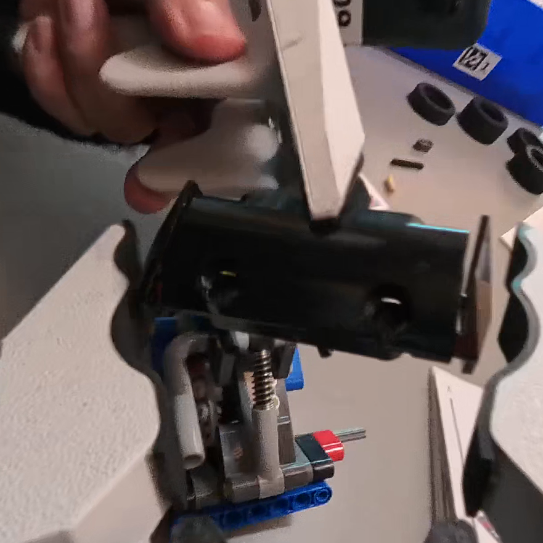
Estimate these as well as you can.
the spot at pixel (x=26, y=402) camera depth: 8.1cm
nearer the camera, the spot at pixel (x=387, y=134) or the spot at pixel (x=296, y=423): the spot at pixel (x=296, y=423)
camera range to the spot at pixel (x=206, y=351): 16.0cm
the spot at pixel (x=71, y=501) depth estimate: 6.6cm
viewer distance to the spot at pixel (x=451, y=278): 8.7cm
